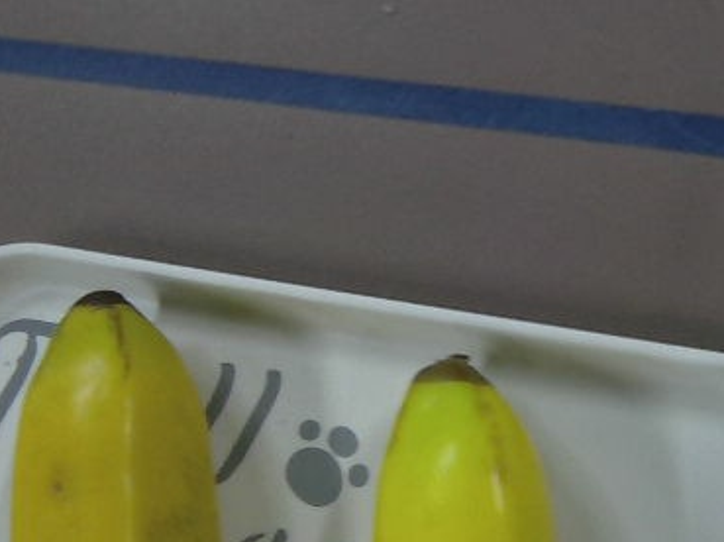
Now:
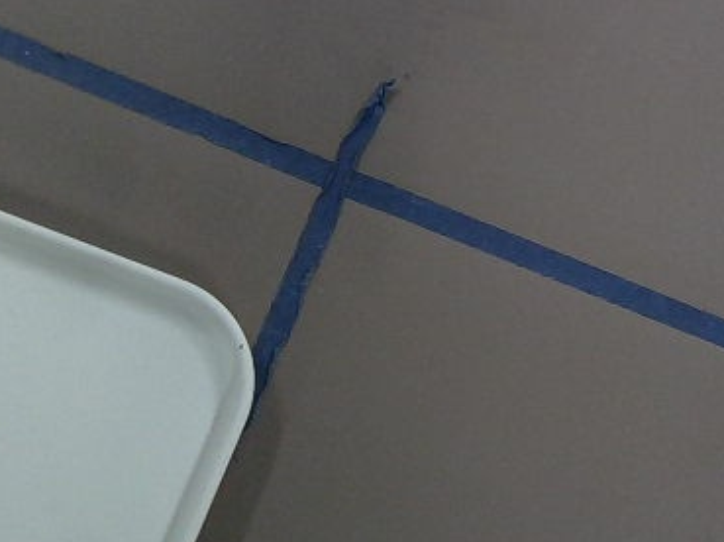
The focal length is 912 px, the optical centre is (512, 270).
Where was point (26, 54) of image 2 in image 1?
out of view
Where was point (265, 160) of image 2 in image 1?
out of view
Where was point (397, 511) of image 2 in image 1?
out of view
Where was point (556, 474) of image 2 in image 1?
out of view
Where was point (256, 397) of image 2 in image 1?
out of view
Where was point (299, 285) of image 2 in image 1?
out of view
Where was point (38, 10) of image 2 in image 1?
out of view
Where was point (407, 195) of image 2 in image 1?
out of view
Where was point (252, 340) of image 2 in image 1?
out of view
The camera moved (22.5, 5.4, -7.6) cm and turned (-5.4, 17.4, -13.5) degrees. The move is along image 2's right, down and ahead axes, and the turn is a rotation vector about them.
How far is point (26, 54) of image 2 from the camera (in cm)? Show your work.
In image 1: out of view, so can't triangulate
Depth by eye ≈ 30.1 cm
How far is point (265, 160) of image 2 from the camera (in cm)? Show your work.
In image 1: out of view, so can't triangulate
Depth by eye ≈ 31.1 cm
